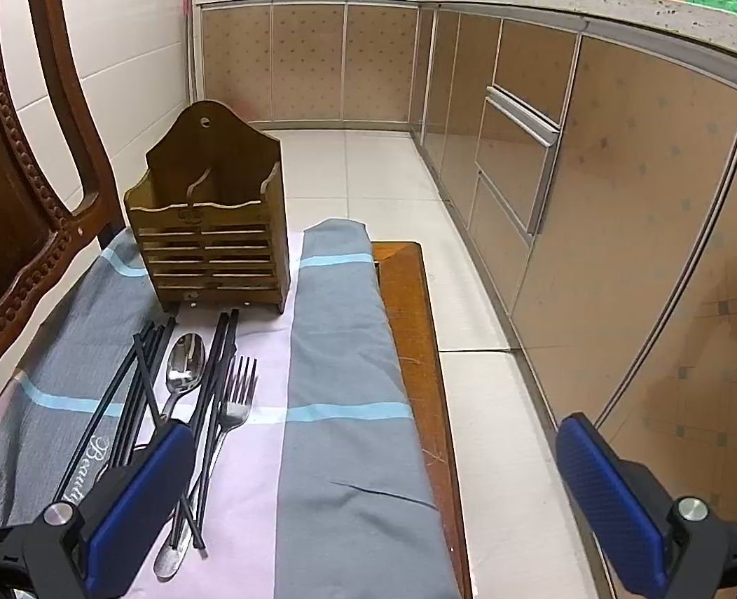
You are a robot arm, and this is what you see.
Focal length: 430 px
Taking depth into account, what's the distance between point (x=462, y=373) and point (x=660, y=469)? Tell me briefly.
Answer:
Roughly 0.530 m.
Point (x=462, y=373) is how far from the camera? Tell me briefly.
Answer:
The camera is 0.943 m from point (x=462, y=373).
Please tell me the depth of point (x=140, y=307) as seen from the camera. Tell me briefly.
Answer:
It's 0.430 m away.
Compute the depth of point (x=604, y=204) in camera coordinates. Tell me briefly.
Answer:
Approximately 0.598 m.
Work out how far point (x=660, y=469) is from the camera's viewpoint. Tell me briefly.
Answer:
0.447 m or so.
